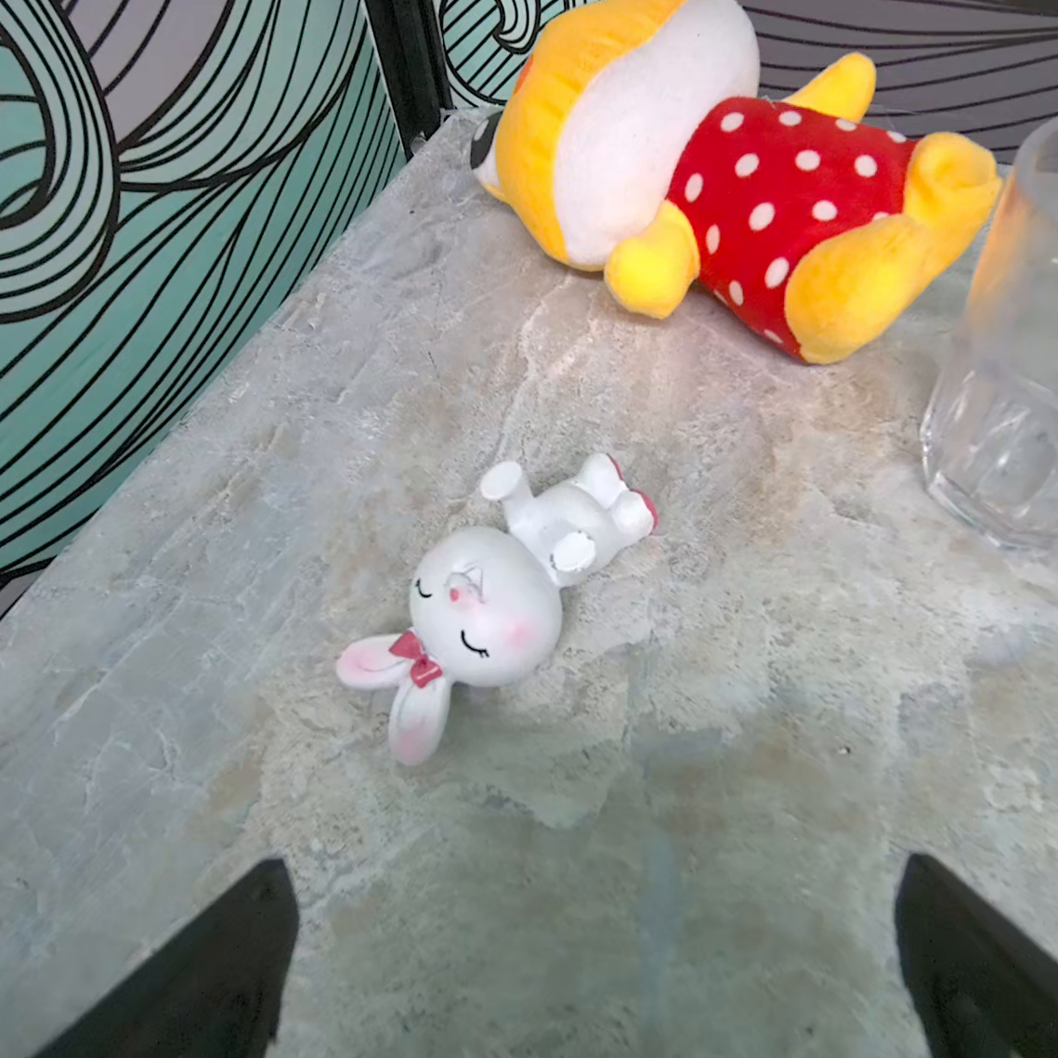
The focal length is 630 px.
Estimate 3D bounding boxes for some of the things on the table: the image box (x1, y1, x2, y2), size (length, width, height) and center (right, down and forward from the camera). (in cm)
white bunny figurine: [336, 453, 657, 765], [9.2, 3.6, 4.0], [-0.3, 1.7, 17.2] cm

